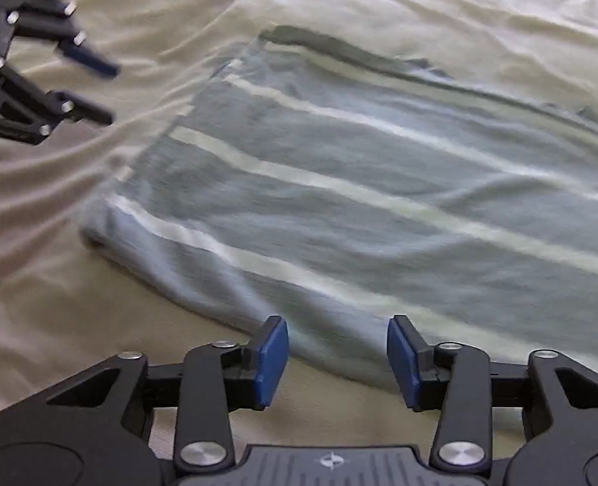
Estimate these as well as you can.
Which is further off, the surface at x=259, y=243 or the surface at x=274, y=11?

the surface at x=274, y=11

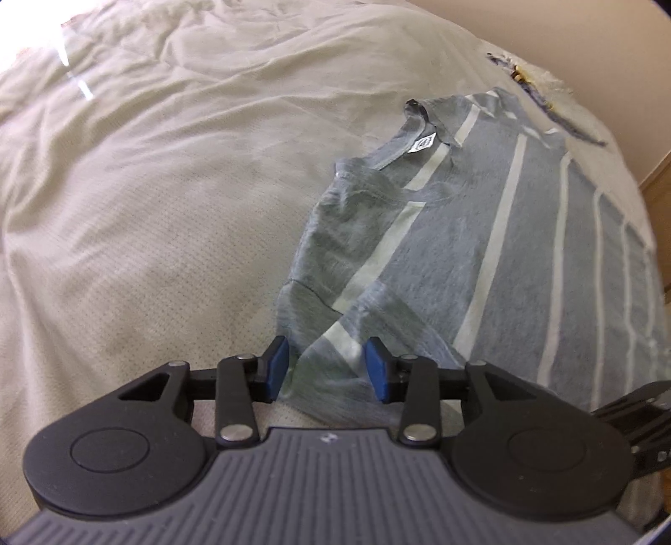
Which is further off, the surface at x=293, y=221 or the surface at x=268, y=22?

the surface at x=268, y=22

